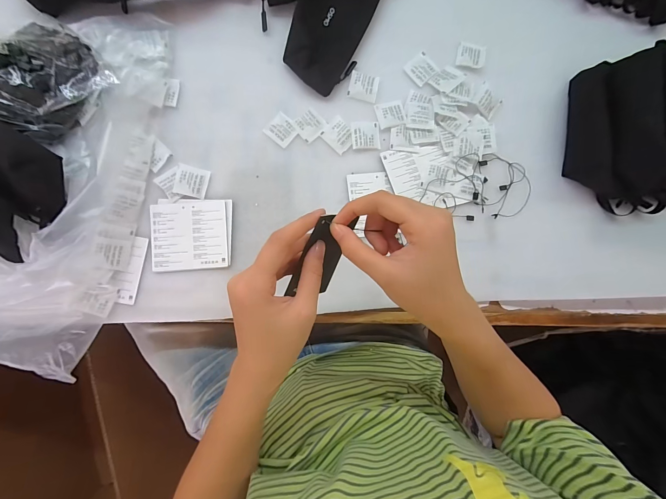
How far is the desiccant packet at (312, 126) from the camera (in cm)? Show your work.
Endpoints: (299, 135), (321, 117)
Real size ≈ 4.0 cm
Size in the image = √((321 - 299)² + (135 - 117)²) = 28 px
Focal length ≈ 290 px
Distance = focal length × real size / size in the image = 290 × 4.0 / 28 = 41.4 cm
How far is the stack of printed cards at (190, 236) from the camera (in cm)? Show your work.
Endpoints: (150, 236), (231, 236)
Real size ≈ 10.9 cm
Size in the image = 231 - 150 = 81 px
Distance = focal length × real size / size in the image = 290 × 10.9 / 81 = 39.0 cm
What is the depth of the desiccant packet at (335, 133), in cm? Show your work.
Endpoints: (327, 124), (351, 147)
Real size ≈ 4.6 cm
Size in the image = √((351 - 327)² + (147 - 124)²) = 33 px
Distance = focal length × real size / size in the image = 290 × 4.6 / 33 = 40.4 cm
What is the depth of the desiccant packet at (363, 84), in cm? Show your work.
Endpoints: (349, 83), (377, 90)
Real size ≈ 4.3 cm
Size in the image = √((377 - 349)² + (90 - 83)²) = 29 px
Distance = focal length × real size / size in the image = 290 × 4.3 / 29 = 43.0 cm
